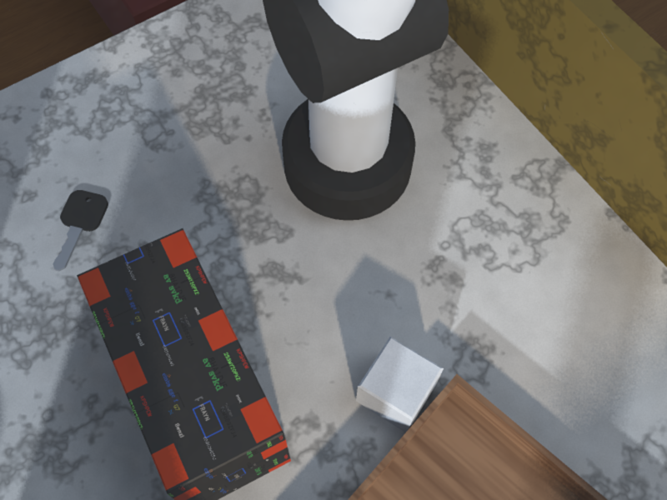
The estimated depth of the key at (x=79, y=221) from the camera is 0.50m.
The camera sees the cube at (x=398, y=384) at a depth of 0.42m.
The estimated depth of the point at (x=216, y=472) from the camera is 0.37m.
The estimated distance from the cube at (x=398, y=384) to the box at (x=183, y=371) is 0.12m.
